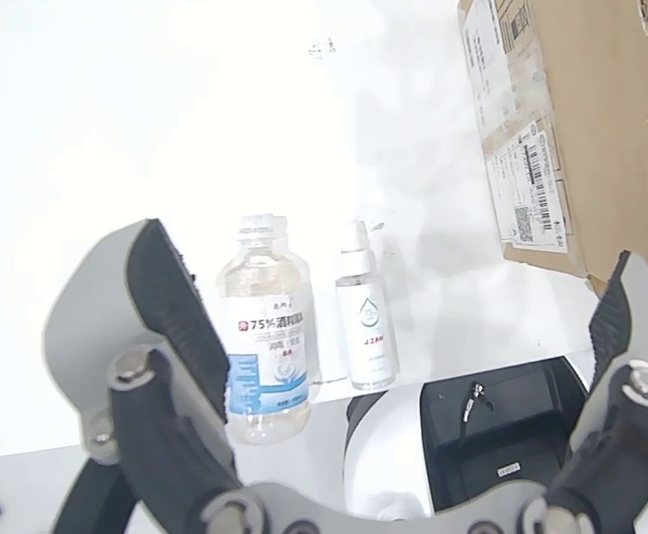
the slim white spray bottle located at column 367, row 319 z distance from camera = 14.3 inches
point column 65, row 467 vs point column 596, row 510 depth delta = 41.3 inches
point column 32, row 150 distance to camera = 16.5 inches
point column 477, row 479 observed depth = 30.1 inches
camera depth of point column 451, row 318 = 15.5 inches
